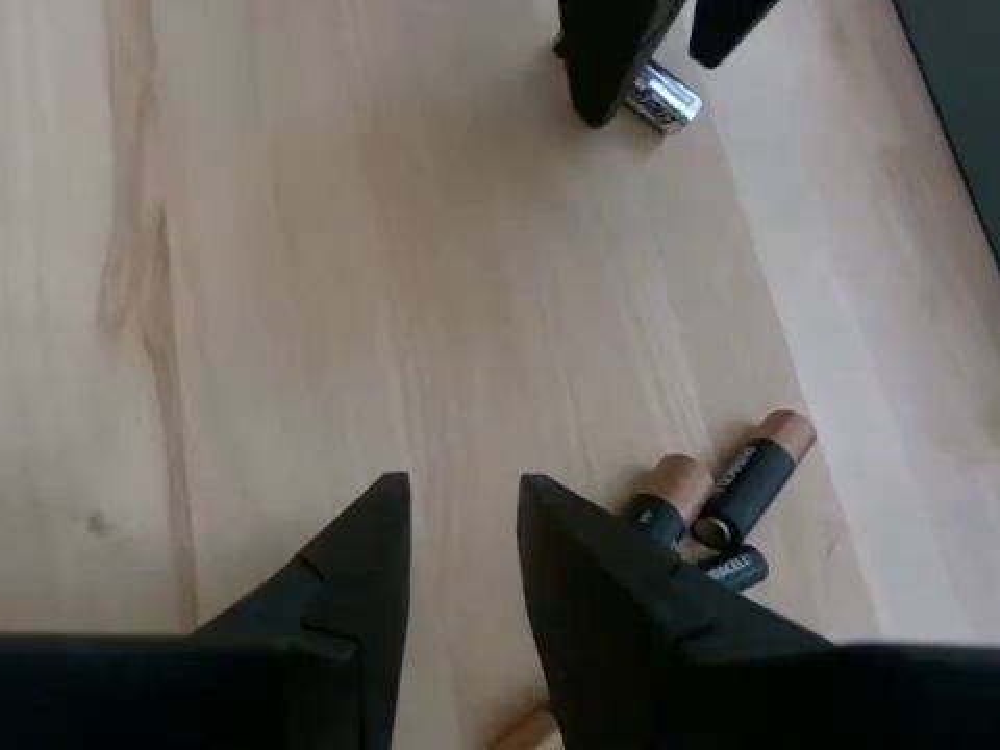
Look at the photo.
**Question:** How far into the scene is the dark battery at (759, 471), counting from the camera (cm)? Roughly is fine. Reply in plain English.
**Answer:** The camera is separated from the dark battery at (759, 471) by 17 cm.

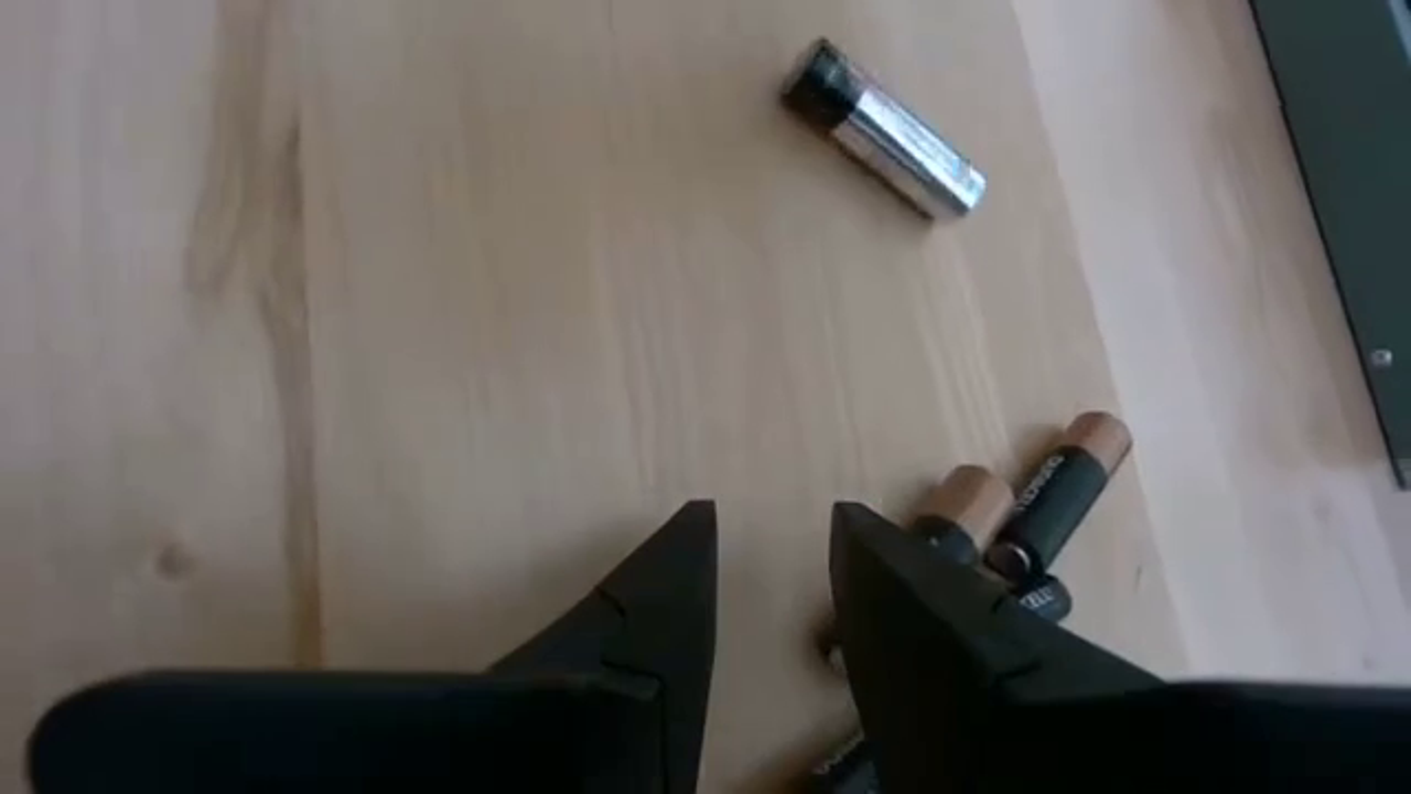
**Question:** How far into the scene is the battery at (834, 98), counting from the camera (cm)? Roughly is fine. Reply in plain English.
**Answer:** The camera is separated from the battery at (834, 98) by 15 cm.

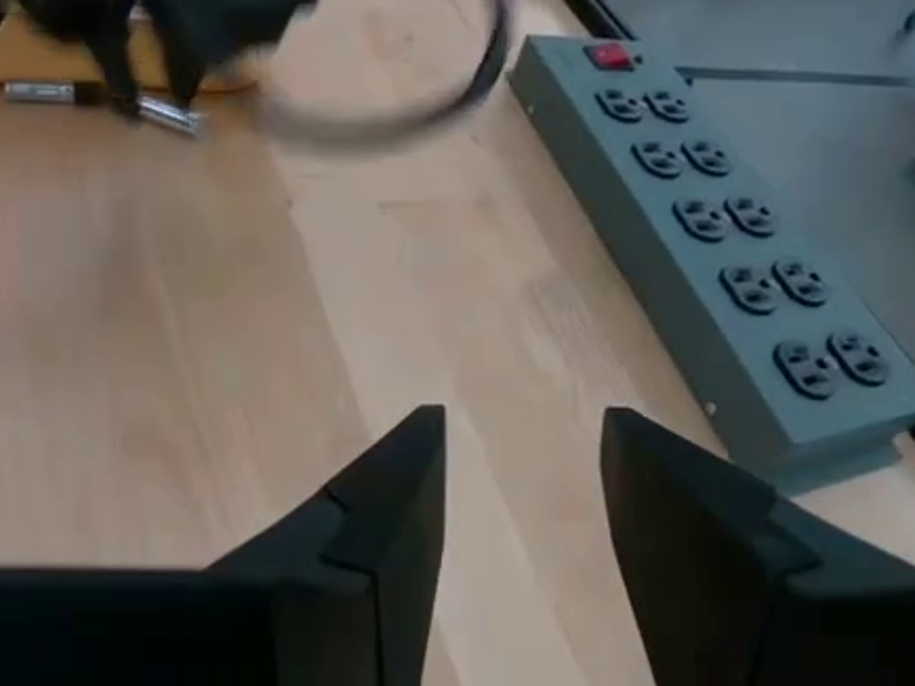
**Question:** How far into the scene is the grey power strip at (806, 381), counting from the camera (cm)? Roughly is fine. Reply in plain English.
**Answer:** The camera is separated from the grey power strip at (806, 381) by 32 cm.

